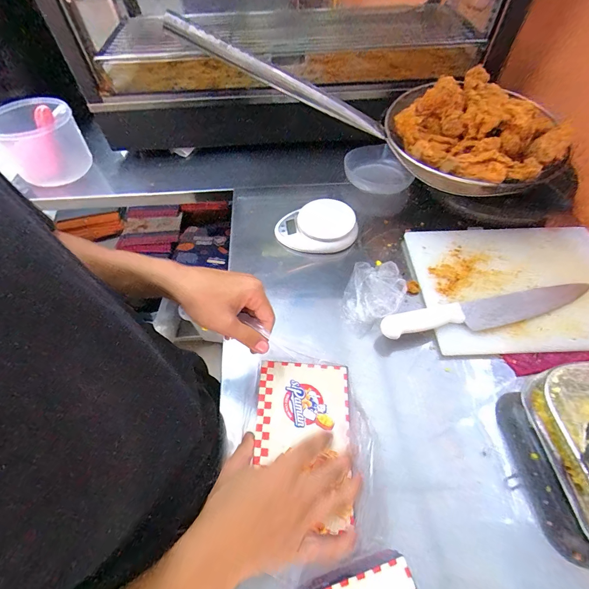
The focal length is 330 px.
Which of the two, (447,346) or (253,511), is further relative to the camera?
(447,346)

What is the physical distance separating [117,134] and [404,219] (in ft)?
2.329

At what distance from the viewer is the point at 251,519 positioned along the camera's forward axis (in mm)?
289

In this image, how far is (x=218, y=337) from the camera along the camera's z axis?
55.1cm

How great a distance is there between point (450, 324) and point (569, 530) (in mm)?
267

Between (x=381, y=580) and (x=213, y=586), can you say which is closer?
(x=213, y=586)

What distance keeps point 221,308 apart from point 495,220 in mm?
558

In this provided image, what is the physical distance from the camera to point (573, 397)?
40.5 cm

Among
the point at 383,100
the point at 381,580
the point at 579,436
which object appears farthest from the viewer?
the point at 383,100

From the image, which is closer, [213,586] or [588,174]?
[213,586]

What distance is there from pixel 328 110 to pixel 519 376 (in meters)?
0.509

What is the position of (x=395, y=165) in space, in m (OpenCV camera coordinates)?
(0.226, -0.287, 0.738)

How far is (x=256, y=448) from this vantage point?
1.194ft

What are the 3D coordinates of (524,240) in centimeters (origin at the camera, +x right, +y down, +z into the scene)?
(42.1, -9.9, 60.8)

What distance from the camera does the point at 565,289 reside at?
537 millimetres

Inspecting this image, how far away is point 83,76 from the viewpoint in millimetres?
672

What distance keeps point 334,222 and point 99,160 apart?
630mm

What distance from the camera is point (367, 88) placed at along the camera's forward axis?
700mm

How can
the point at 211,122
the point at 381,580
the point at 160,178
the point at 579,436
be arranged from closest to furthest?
the point at 381,580
the point at 579,436
the point at 211,122
the point at 160,178

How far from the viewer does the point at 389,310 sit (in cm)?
50.6

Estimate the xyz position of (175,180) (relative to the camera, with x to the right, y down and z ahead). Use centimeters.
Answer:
(-31.0, -29.7, 86.1)

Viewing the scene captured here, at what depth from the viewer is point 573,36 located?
0.597 metres

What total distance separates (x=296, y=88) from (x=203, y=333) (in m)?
0.422
